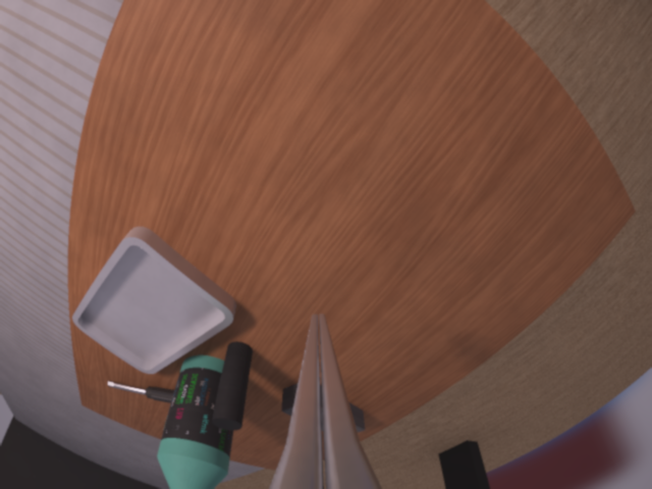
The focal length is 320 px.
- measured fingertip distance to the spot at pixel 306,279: 110 millimeters
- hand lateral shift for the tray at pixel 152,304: left by 142 millimeters
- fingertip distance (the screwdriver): 321 millimeters
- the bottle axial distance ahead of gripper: 21 millimeters
